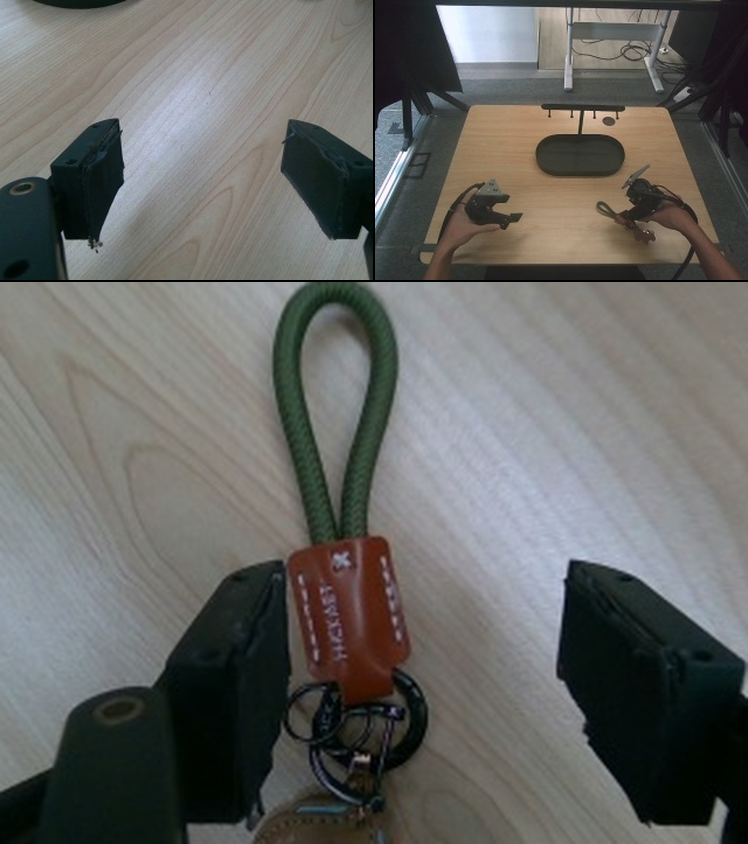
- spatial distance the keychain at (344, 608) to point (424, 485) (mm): 40
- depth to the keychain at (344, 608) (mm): 136
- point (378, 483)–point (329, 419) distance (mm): 21
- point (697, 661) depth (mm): 69
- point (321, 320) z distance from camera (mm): 152
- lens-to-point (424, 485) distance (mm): 150
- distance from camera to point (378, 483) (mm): 150
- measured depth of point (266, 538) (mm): 151
